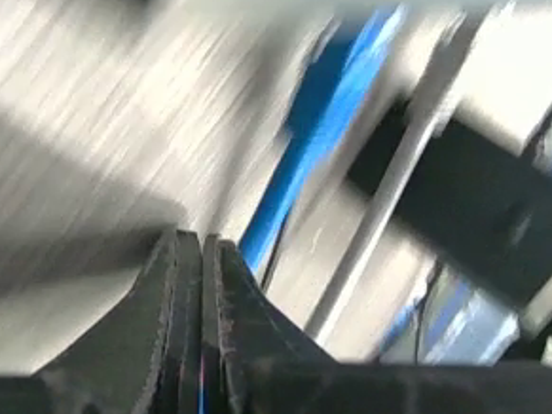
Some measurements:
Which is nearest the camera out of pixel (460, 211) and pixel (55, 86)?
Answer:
pixel (55, 86)
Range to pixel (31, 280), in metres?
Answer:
around 0.121 m
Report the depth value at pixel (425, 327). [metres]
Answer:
around 0.442 m
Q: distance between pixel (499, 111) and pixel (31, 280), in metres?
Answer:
around 0.245 m
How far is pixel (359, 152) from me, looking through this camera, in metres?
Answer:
around 0.208 m
